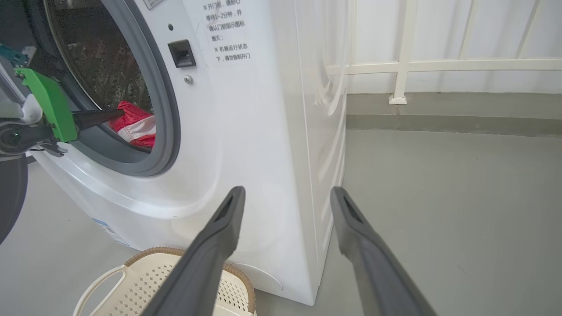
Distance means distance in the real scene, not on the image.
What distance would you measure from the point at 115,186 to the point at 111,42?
342 mm

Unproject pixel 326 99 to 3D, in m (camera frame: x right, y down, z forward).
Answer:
(0.065, -0.081, 0.298)

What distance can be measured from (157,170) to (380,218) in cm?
51.2

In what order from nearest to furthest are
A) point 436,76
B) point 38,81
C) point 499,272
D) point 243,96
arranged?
point 243,96 → point 38,81 → point 499,272 → point 436,76

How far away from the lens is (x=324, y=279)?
44.5 cm

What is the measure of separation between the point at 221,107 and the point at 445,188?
0.661 metres

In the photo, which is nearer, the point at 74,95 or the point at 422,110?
the point at 74,95

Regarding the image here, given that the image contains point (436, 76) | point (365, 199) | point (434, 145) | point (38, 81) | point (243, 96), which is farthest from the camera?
point (436, 76)

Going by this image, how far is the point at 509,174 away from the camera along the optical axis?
58.3 centimetres

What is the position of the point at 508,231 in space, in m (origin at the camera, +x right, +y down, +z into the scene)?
(0.515, 0.166, 0.456)

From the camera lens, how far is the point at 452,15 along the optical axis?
29.13 inches

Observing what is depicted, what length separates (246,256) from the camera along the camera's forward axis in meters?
0.347

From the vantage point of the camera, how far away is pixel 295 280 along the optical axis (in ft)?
1.118

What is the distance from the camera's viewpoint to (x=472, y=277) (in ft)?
1.310

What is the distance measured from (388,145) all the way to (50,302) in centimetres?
107.9

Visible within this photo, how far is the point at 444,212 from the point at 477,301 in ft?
0.691

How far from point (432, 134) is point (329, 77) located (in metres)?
0.691

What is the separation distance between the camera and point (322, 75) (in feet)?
0.859

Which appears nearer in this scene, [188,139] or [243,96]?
[243,96]

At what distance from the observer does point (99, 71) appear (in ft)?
1.473

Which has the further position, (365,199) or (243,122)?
(365,199)

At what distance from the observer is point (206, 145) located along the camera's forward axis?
249 mm

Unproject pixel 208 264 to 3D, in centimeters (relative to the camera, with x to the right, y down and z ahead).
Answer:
(-2.1, 3.2, 6.5)
